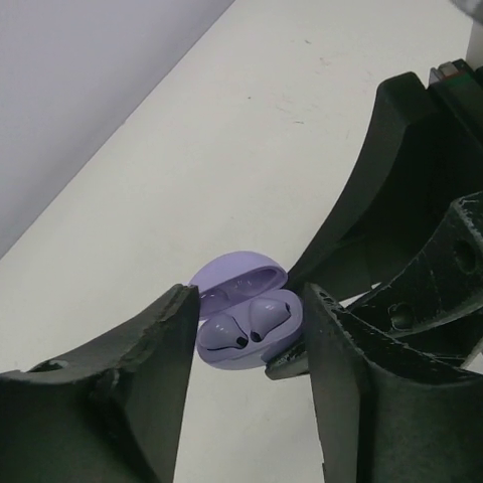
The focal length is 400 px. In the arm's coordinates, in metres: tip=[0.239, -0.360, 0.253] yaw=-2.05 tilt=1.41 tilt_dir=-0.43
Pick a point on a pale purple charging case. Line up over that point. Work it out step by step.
Pale purple charging case: at (239, 284)
Going straight down, the gripper lands at: (259, 305)
Error right in the picture ≈ -0.006 m
Error up in the picture ≈ 0.007 m
Picture right, in the arm's axes = (cos(yaw), sin(yaw)) = (cos(-2.05), sin(-2.05)) = (-0.461, -0.887)
Picture up, in the arm's axes = (-sin(yaw), cos(yaw)) = (0.887, -0.461)
Move = error right × picture right + error up × picture up = -0.006 × (-0.461, -0.887) + 0.007 × (0.887, -0.461) = (0.009, 0.002) m
Target = tip + move = (0.239, -0.360) + (0.009, 0.002) = (0.248, -0.358) m
Length of the move = √(0.009² + 0.002²) = 0.009 m
Lined up before moving (within 0.02 m)? 0.009 < 0.02, so yes
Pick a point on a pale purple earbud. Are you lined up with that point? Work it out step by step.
Pale purple earbud: at (269, 312)
Going straight down, the gripper lands at: (259, 305)
Error right in the picture ≈ 0.004 m
Error up in the picture ≈ -0.003 m
Picture right, in the arm's axes = (cos(yaw), sin(yaw)) = (cos(-2.05), sin(-2.05)) = (-0.461, -0.887)
Picture up, in the arm's axes = (-sin(yaw), cos(yaw)) = (0.887, -0.461)
Move = error right × picture right + error up × picture up = 0.004 × (-0.461, -0.887) + (-0.003) × (0.887, -0.461) = (-0.005, -0.002) m
Target = tip + move = (0.239, -0.360) + (-0.005, -0.002) = (0.234, -0.362) m
Length of the move = √((-0.005)² + (-0.002)²) = 0.005 m
Lined up (within 0.02 m)? 0.005 < 0.02, so yes
